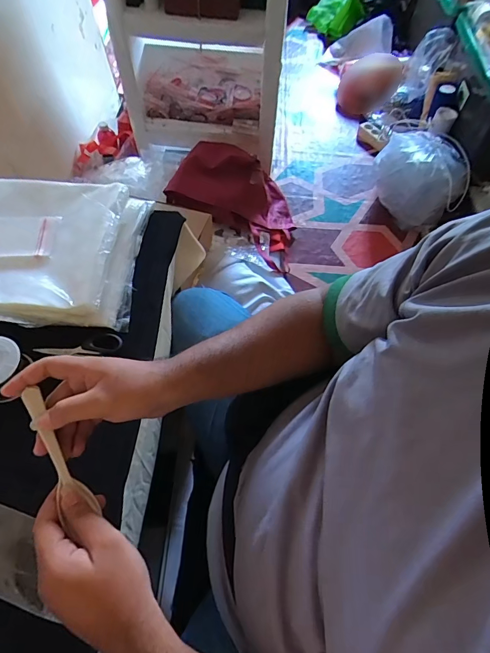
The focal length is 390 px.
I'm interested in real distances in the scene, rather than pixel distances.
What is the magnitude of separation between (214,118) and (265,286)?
621 millimetres

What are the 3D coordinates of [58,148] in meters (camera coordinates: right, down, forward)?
(-0.820, -0.783, 1.696)

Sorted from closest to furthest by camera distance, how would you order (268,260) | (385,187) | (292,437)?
(292,437) → (268,260) → (385,187)

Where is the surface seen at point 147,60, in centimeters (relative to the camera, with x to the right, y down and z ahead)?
(-31.0, -84.6, 122.5)

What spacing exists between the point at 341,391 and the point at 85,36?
168.5 centimetres

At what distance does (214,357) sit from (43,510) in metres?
0.200

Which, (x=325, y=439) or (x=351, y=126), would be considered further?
(x=351, y=126)

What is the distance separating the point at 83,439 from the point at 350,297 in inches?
12.00

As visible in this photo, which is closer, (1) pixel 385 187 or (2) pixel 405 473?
(2) pixel 405 473

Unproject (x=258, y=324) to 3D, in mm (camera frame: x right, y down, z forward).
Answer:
(15, -2, 429)

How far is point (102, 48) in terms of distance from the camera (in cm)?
152.8

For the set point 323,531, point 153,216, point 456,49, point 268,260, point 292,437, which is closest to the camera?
point 323,531

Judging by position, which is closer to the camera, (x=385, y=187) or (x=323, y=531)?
(x=323, y=531)

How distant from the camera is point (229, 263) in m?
1.165

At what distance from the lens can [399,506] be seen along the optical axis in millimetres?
244

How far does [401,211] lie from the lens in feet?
4.483

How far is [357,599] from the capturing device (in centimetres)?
25.0

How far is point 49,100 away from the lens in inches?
60.15

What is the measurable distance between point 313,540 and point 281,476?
0.059 m

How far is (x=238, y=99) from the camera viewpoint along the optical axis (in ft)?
4.130

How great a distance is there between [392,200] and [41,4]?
1302 millimetres

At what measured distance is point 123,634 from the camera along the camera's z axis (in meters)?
0.285

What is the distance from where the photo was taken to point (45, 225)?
58.2 centimetres
